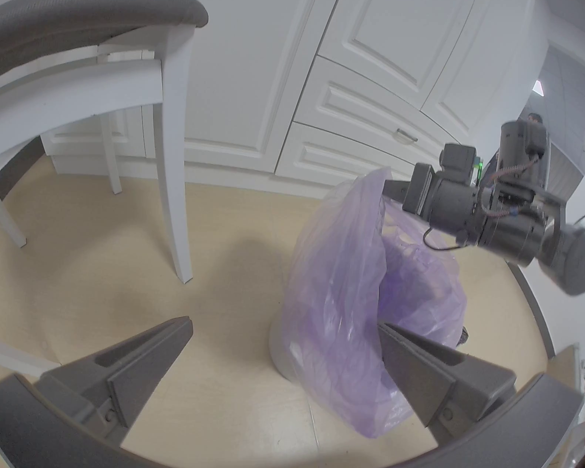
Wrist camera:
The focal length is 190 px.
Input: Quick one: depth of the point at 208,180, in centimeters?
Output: roughly 57.7 centimeters
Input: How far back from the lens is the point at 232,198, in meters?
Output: roughly 0.590 meters
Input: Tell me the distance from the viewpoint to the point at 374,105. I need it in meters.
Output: roughly 0.475 meters
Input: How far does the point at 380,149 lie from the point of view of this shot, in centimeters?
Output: roughly 60.2 centimeters
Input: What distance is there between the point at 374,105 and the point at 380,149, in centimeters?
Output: roughly 16.4 centimeters
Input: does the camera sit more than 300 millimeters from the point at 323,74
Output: yes
